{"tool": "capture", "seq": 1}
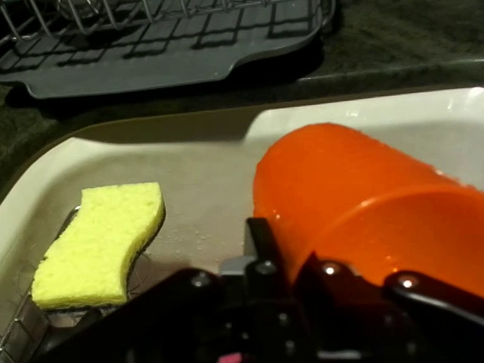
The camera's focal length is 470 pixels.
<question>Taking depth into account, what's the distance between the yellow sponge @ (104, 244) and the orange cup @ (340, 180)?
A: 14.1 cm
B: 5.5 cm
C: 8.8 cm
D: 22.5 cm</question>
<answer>D</answer>
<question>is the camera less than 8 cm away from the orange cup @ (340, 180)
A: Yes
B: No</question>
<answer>B</answer>
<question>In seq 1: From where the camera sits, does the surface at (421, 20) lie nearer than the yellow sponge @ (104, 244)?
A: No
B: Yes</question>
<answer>A</answer>
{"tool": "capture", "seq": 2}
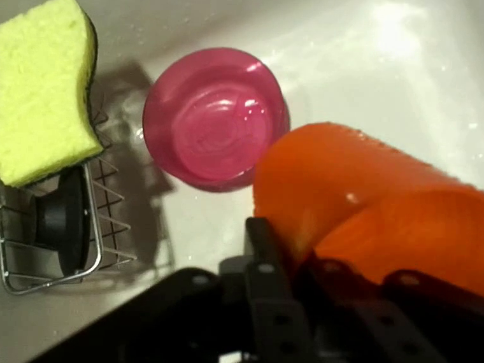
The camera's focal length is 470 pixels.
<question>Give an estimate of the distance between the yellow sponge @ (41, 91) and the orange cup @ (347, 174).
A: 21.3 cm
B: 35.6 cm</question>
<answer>A</answer>
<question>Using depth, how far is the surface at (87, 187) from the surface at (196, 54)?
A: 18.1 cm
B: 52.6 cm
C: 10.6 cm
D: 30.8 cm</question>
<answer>A</answer>
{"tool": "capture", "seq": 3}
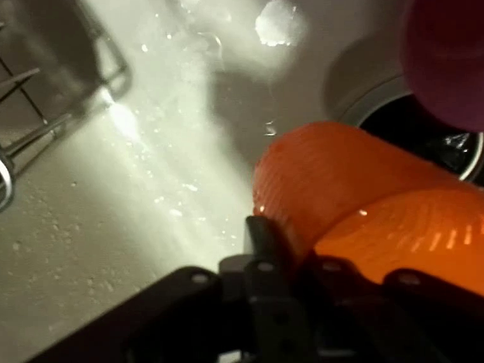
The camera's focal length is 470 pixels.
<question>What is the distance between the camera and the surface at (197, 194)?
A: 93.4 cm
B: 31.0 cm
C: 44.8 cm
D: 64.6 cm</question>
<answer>B</answer>
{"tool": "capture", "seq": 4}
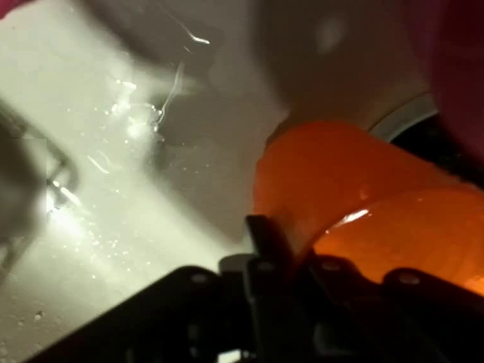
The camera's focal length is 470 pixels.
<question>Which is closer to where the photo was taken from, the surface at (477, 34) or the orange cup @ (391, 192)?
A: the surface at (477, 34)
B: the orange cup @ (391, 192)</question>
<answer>B</answer>
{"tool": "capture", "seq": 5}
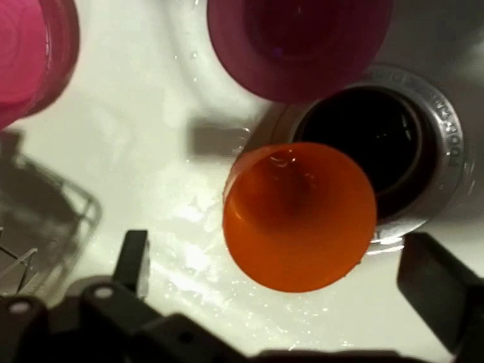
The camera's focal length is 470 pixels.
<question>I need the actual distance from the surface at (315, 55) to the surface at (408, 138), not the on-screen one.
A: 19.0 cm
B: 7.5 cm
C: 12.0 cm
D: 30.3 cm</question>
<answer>B</answer>
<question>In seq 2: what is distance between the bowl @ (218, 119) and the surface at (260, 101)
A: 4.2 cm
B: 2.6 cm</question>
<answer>A</answer>
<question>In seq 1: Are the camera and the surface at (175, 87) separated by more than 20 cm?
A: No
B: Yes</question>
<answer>B</answer>
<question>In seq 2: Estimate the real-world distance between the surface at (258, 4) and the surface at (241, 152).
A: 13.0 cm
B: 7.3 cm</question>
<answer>A</answer>
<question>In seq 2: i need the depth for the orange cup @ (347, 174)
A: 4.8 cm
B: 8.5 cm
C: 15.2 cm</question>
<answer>C</answer>
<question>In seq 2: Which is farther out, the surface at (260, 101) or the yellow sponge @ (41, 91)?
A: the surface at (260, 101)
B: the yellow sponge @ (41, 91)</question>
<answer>A</answer>
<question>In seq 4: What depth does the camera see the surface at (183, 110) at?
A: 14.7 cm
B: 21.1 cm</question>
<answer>B</answer>
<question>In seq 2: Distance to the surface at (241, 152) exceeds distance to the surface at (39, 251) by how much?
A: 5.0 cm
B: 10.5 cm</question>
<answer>B</answer>
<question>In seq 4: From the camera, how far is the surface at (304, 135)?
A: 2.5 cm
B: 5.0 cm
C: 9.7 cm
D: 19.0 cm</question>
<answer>D</answer>
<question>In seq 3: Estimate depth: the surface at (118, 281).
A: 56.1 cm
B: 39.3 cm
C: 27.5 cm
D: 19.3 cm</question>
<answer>C</answer>
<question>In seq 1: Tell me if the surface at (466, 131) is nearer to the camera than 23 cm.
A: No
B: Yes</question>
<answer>A</answer>
